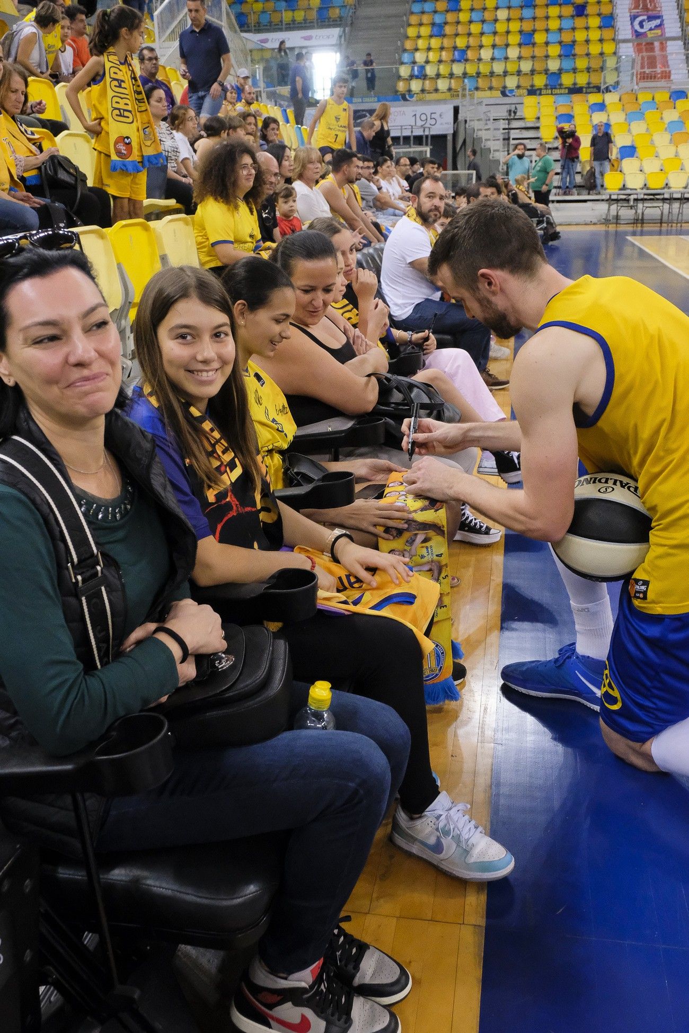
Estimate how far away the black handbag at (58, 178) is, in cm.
419.5
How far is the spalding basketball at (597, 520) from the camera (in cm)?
189.8
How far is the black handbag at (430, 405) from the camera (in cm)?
281.2
